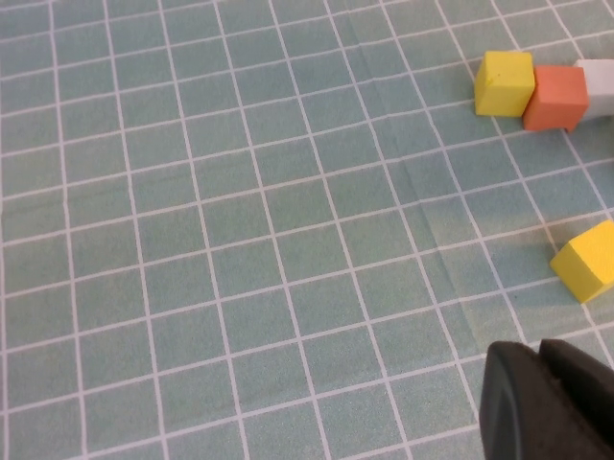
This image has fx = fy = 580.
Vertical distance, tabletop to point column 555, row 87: 3.8 cm
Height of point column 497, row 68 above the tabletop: 3.8 cm
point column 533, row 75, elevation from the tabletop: 3.8 cm
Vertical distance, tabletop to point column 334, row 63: 0.0 cm
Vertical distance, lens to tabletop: 37.9 cm
